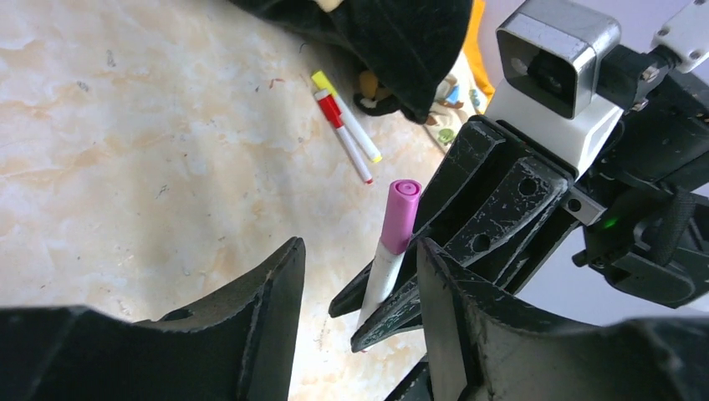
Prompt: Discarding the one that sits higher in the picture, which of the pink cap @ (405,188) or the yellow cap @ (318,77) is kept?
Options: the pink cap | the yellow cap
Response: the pink cap

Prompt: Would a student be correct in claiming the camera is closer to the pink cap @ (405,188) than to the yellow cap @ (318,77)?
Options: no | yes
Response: yes

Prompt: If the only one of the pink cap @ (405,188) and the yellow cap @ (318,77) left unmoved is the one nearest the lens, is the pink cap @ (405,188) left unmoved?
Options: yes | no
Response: yes

